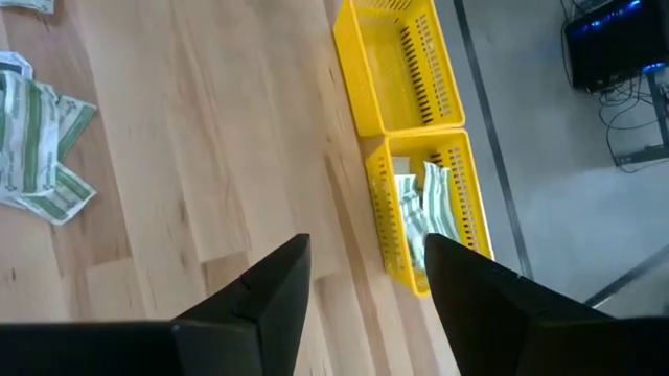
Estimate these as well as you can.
[request] Would the green-striped strip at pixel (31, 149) be left of centre in a horizontally flipped copy of this image?
[reply] no
[request] Which side edge of the image, right or left, would the green-striped strip reach if pushed sideways along the longest route out?
[reply] right
